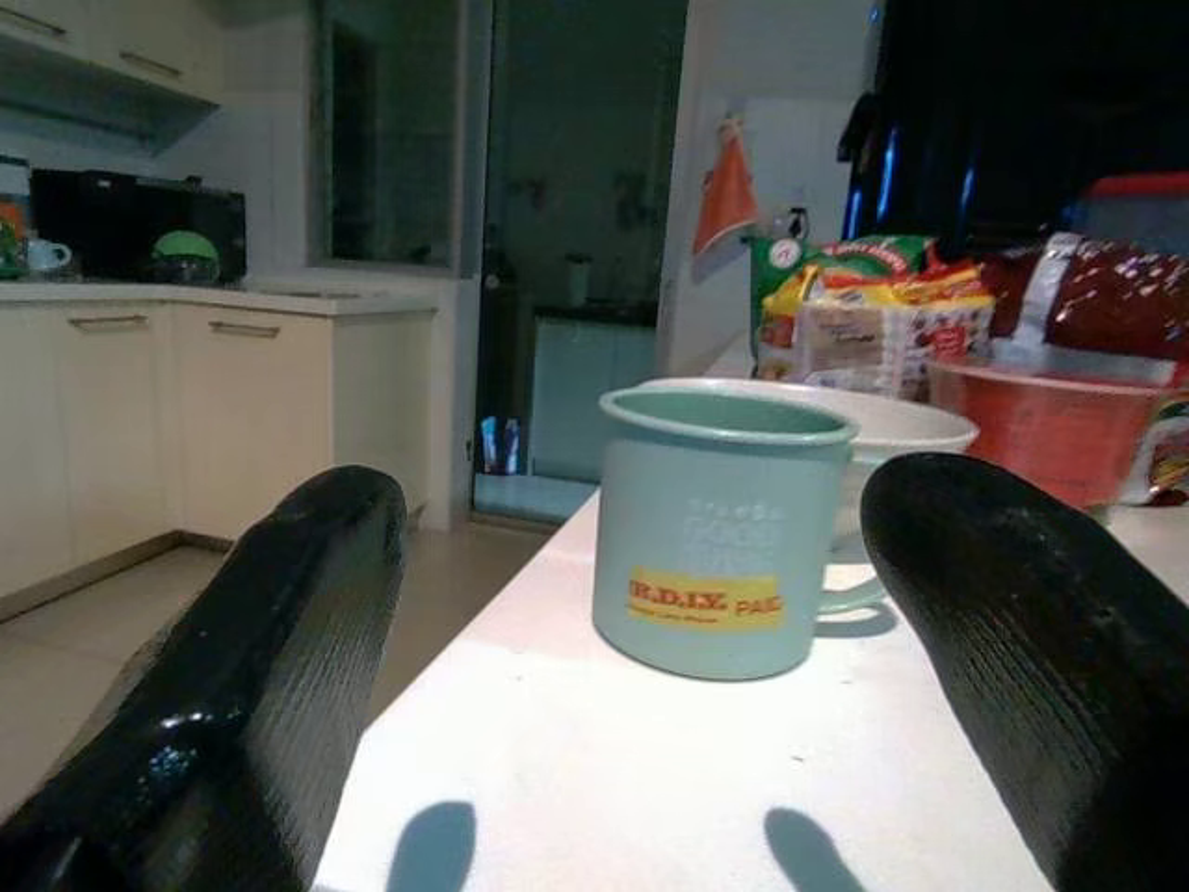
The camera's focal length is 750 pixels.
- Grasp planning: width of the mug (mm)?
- 77 millimeters
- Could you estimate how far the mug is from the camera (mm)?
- 225 millimeters
